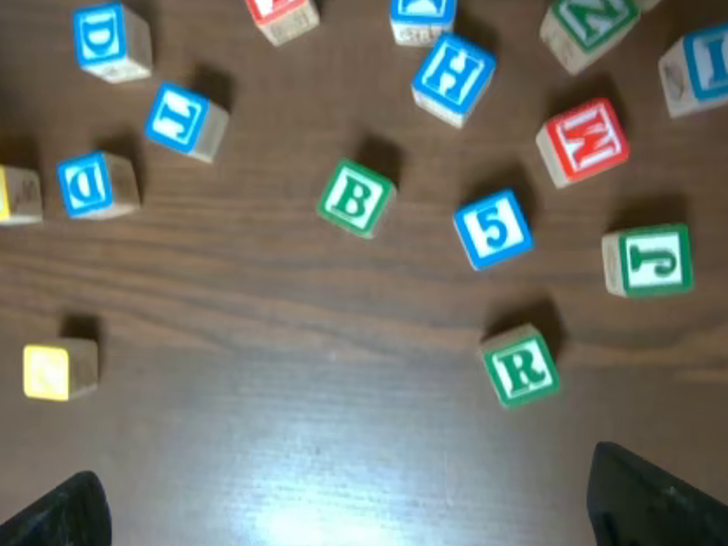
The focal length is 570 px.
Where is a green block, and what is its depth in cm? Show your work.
Pixel: (360, 189)
Edge pixels: (342, 228), (370, 171)
Span in pixels = sqrt((370 - 342)^2 + (228 - 171)^2) = 64 px
Actual span: about 3.1 cm
Depth = focal length * actual span / span in pixels = 570 * 3.1 / 64 = 27.6 cm
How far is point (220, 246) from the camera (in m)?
0.34
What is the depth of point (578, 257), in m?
0.30
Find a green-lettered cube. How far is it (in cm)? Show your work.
Pixel: (646, 253)
Edge pixels: (644, 229), (651, 295)
Span in pixels = sqrt((651 - 644)^2 + (295 - 229)^2) = 66 px
Actual span: about 3.1 cm
Depth = focal length * actual span / span in pixels = 570 * 3.1 / 66 = 26.8 cm
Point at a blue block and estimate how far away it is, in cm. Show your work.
Pixel: (493, 224)
Edge pixels: (462, 243), (525, 216)
Span in pixels = sqrt((525 - 462)^2 + (243 - 216)^2) = 69 px
Actual span: about 3.2 cm
Depth = focal length * actual span / span in pixels = 570 * 3.2 / 69 = 26.4 cm
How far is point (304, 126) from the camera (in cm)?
31.9
